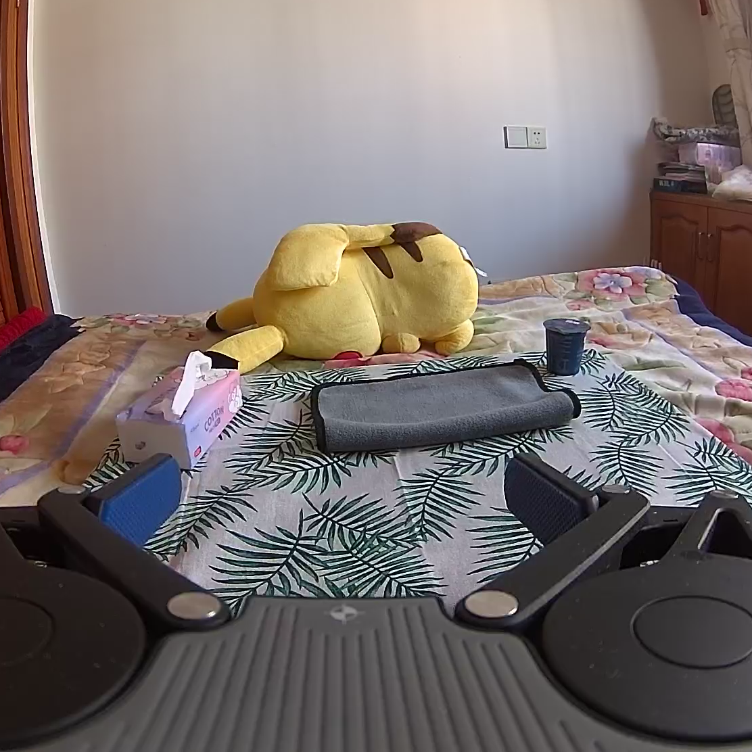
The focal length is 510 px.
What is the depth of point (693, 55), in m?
1.54
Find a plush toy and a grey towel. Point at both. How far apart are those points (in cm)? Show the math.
Plush toy: pixel (335, 289), depth ≈ 79.3 cm
Grey towel: pixel (429, 414), depth ≈ 54.9 cm
Offset across the image ≈ 19.6 cm
Depth offset = 79.3 - 54.9 = 24.4 cm
Straight-line distance = √(offset across the image² + depth offset²) = √(19.6² + 24.4²) = 31.3 cm
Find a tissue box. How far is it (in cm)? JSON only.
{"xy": [185, 435], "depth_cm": 46.9}
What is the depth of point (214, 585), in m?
0.32
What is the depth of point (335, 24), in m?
1.54
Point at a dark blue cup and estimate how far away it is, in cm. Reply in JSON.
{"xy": [565, 335], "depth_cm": 62.8}
